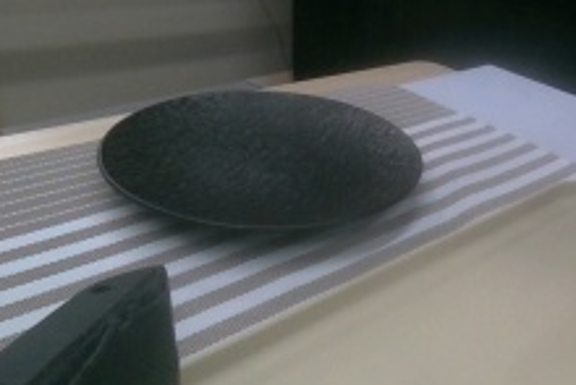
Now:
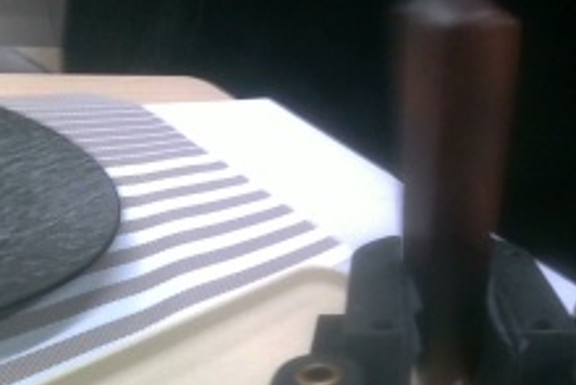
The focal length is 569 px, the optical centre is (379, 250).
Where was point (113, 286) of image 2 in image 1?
[426, 206]
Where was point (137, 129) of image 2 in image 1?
[400, 103]
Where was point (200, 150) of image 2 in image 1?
[451, 111]
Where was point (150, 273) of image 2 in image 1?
[447, 196]
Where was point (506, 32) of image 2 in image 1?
moved
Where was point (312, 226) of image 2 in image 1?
[557, 157]
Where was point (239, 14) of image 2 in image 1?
[436, 4]
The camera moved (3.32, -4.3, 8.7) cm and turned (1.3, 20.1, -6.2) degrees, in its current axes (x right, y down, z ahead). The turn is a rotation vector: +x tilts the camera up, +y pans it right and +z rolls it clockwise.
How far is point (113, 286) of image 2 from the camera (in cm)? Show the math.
In image 1: (426, 206)
Lens distortion: small
With the camera's turn undone = (426, 206) rotated by (-1.3, -20.1, 6.2) degrees = (227, 212)
Parallax in x = 227 - 113 = 114 px
Pixels from centre = 227 - 379 = -152 px
Depth = (focal length · move right - pixels from centre · move ahead) / parallax = (569 · 3.32 - (-152) · 8.7) / 114 = (1889.08 - (-1322.4)) / 114 = 3211.48 / 114 = 28.2 cm
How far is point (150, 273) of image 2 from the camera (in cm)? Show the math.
In image 1: (447, 196)
Lens distortion: small
With the camera's turn undone = (447, 196) rotated by (-1.3, -20.1, 6.2) degrees = (250, 205)
Parallax in x = 250 - 150 = 100 px
Pixels from centre = 250 - 379 = -129 px
Depth = (focal length · move right - pixels from centre · move ahead) / parallax = (569 · 3.32 - (-129) · 8.7) / 100 = (1889.08 - (-1122.3)) / 100 = 3011.38 / 100 = 30.1 cm
